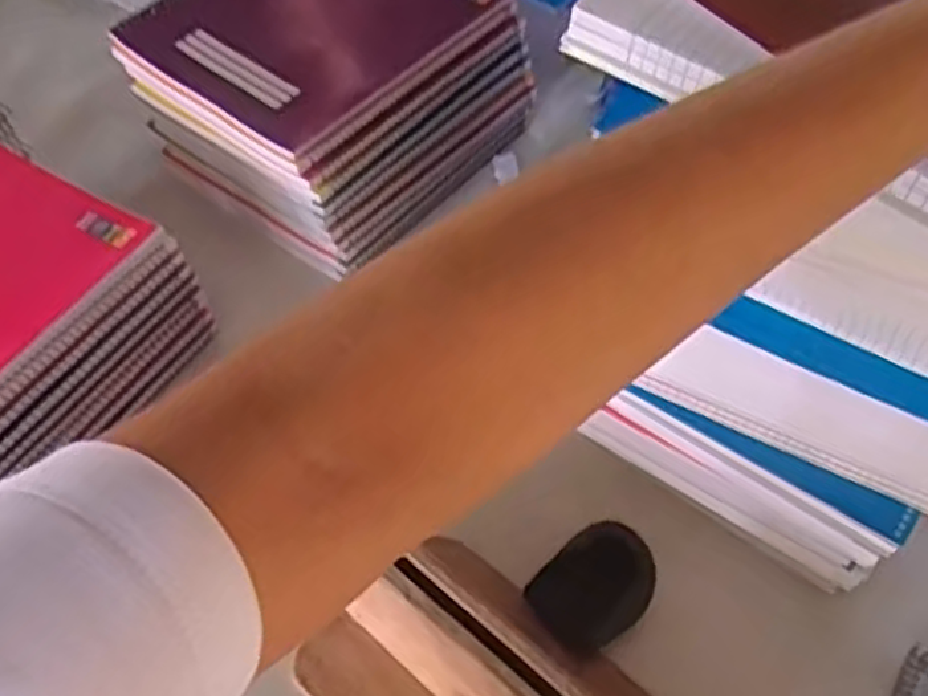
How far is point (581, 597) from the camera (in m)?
0.595
